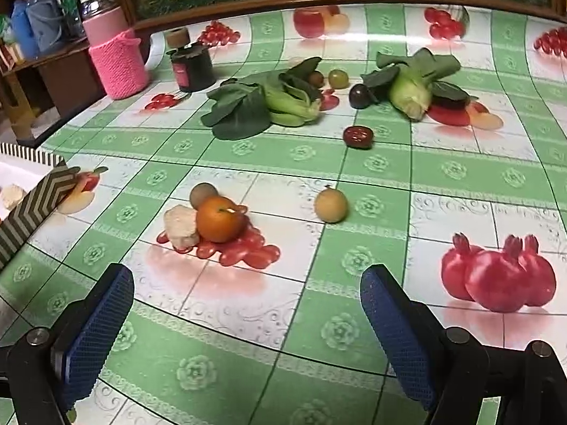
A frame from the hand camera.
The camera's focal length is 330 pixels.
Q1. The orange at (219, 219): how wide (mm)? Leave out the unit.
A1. 35

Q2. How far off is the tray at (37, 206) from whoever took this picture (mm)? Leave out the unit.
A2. 284

